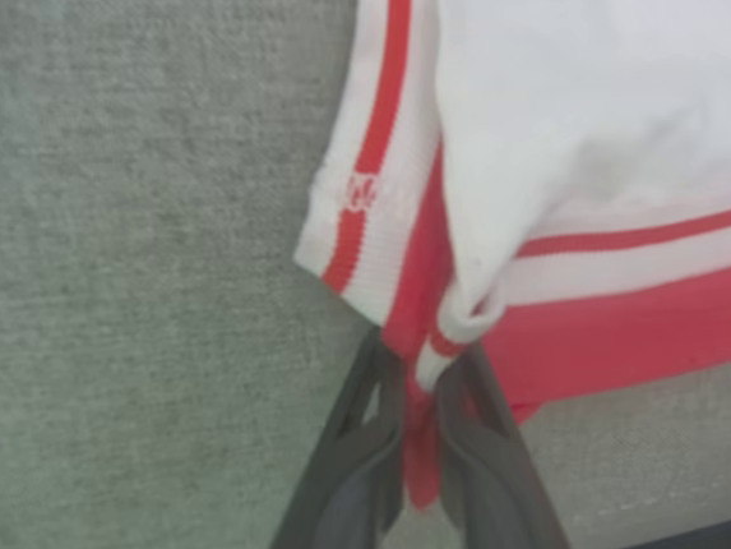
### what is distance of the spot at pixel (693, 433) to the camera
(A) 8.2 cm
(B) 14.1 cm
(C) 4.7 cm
(B) 14.1 cm

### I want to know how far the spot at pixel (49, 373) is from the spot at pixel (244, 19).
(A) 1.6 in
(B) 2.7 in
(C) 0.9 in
(B) 2.7 in

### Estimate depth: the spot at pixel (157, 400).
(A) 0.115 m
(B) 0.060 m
(A) 0.115 m

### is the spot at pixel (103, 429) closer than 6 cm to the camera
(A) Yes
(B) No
(B) No

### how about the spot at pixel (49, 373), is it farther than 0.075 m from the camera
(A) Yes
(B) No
(A) Yes

